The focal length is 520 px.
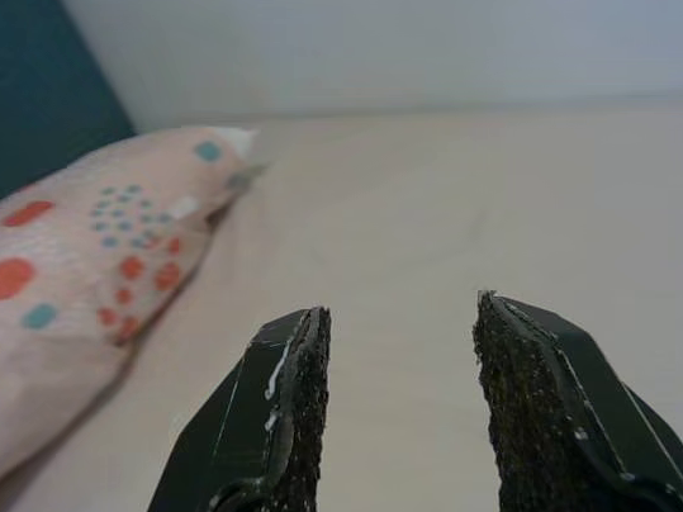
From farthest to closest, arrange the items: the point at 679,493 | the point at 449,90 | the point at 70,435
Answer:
the point at 449,90
the point at 70,435
the point at 679,493

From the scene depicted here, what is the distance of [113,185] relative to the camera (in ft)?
2.230

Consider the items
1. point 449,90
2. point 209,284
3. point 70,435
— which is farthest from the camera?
point 449,90

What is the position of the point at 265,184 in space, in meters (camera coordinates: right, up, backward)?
(-0.128, 0.119, -0.876)

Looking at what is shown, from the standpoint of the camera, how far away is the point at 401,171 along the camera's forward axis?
2.661 ft

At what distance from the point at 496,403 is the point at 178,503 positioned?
59mm

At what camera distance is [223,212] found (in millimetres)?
842

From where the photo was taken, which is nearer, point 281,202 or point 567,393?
point 567,393

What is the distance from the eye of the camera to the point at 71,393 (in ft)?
1.812

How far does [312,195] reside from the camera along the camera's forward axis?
2.686 feet

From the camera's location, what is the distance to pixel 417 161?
0.822m

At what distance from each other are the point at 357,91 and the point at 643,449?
974 millimetres

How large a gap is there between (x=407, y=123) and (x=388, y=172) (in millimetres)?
162

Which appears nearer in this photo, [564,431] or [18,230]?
[564,431]

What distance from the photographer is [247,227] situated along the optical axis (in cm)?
79.6

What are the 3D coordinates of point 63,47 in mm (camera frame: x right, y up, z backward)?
(-576, 433, -1092)

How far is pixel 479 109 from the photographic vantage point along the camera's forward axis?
2.975 feet

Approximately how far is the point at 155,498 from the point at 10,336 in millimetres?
559

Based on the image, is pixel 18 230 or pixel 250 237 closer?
pixel 18 230

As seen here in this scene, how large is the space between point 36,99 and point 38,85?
0.094ft

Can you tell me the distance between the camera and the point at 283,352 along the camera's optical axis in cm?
8.0

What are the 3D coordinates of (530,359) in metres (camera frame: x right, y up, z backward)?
(0.029, -0.016, -0.078)

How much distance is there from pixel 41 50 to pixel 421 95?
2.482 ft
